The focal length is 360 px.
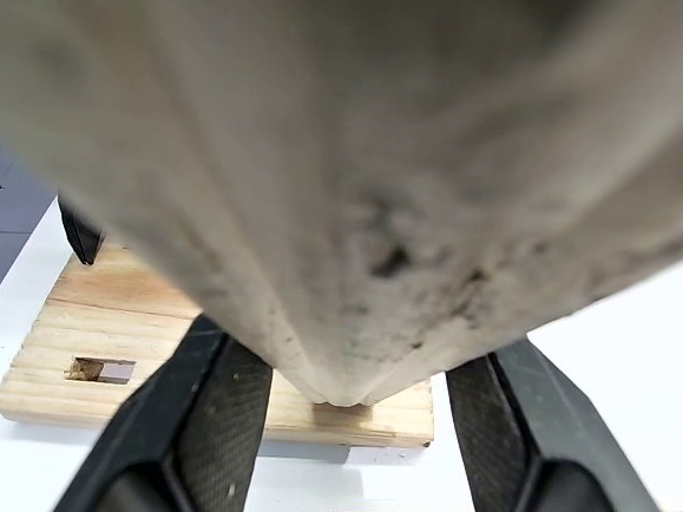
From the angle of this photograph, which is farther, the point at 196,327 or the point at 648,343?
the point at 648,343

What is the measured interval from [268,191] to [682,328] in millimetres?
307

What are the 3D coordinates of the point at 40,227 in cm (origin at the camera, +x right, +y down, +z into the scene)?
(-24.2, -2.3, 29.1)

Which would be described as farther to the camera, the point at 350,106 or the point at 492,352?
the point at 492,352

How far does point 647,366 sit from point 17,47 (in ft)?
0.99

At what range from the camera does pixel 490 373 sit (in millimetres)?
63

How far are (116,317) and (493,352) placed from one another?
231 mm

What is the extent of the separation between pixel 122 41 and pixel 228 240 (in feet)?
0.07

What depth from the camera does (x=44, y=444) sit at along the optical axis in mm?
202

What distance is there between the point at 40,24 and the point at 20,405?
24.3 centimetres

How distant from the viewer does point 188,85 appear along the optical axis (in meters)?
0.03

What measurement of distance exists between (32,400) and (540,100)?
0.26 m

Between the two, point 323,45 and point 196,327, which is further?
point 196,327

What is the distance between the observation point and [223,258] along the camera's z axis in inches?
1.91

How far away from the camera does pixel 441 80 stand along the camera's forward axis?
0.03m

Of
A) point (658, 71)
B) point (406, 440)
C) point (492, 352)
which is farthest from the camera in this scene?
point (406, 440)

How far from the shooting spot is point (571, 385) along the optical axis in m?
0.06

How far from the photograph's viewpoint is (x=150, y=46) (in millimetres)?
32

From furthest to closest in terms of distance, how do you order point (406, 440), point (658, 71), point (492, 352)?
1. point (406, 440)
2. point (492, 352)
3. point (658, 71)

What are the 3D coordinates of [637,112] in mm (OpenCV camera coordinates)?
(27, -13, 33)

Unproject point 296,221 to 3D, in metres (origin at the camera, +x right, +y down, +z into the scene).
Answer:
(-0.005, -0.004, 0.043)

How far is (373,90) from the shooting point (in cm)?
3.3

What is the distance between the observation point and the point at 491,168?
0.04 m
